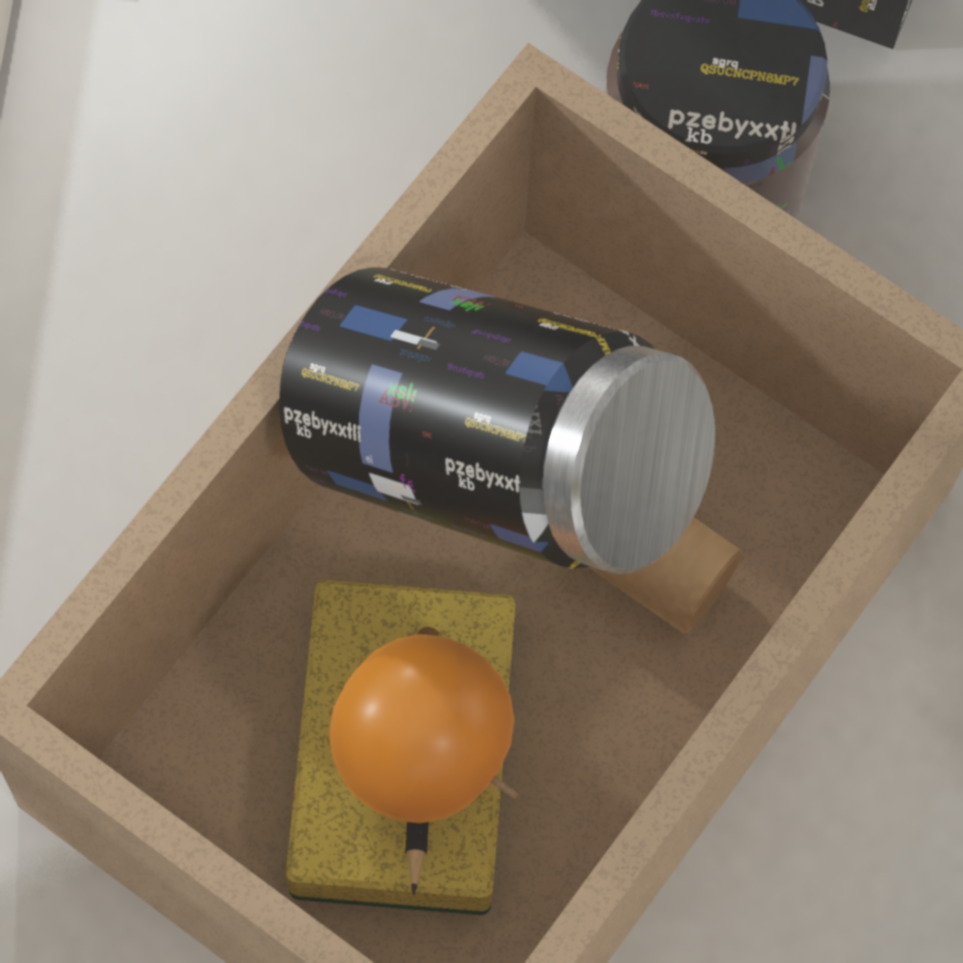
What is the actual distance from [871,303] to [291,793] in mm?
268

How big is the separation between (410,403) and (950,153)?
31.7cm

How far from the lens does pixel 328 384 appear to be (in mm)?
968

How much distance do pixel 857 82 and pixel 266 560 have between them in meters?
0.301

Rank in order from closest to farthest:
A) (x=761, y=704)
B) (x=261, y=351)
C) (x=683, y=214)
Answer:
(x=761, y=704) < (x=683, y=214) < (x=261, y=351)

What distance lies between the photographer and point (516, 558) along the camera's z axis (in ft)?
3.615

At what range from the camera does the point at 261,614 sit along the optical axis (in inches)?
43.01

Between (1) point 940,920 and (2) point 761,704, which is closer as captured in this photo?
(2) point 761,704

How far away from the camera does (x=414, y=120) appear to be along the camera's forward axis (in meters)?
1.167

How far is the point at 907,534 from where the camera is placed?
106.3 cm

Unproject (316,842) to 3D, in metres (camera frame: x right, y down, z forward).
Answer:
(-0.056, 0.123, 1.032)

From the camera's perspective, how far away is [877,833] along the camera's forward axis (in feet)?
3.516

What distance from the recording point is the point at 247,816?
3.498 ft

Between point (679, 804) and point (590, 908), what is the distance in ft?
0.144

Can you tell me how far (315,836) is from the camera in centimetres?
103.3

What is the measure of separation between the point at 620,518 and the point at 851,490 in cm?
20.8

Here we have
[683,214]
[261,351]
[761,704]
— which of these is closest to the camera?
[761,704]

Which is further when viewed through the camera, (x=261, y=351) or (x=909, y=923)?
(x=261, y=351)

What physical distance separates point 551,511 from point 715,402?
220mm

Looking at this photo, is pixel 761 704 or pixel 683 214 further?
pixel 683 214

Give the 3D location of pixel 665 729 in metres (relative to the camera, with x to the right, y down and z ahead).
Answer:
(0.066, 0.089, 1.080)

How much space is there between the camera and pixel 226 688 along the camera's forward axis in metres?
1.083

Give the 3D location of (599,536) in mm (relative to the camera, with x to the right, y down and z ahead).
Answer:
(36, 17, 923)
